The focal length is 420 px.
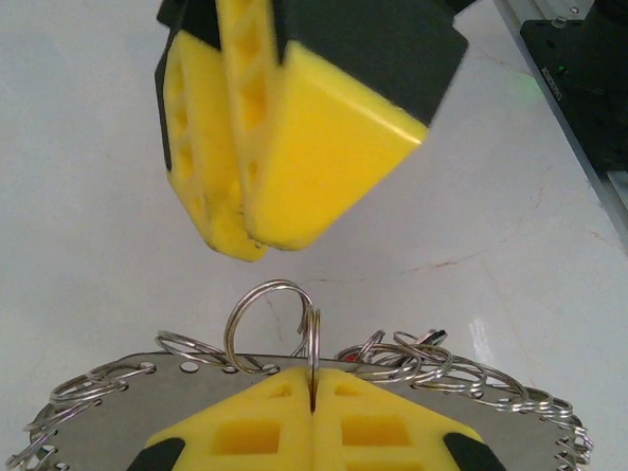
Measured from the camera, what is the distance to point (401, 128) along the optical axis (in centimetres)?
8.3

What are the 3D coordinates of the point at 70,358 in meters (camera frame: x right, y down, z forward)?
(-0.131, 0.066, 0.220)

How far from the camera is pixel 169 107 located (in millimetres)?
122

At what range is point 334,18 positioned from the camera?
77 millimetres

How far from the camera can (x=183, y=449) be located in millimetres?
60

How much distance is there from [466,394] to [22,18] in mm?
537

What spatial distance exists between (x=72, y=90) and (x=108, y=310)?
0.742 feet

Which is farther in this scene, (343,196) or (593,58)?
(593,58)

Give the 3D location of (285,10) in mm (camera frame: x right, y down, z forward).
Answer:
(-5, -40, 73)

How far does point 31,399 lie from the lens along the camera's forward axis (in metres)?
0.207

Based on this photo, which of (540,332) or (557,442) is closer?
(557,442)

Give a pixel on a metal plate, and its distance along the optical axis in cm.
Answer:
(96,423), 9.7 cm

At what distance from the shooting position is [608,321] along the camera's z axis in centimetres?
23.9

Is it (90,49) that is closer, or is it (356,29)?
(356,29)

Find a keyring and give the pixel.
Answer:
(271, 286)

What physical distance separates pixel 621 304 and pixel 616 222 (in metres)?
0.065

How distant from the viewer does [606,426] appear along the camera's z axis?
206 mm

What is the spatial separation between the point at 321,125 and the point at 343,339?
170 mm

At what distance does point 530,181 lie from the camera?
301 mm
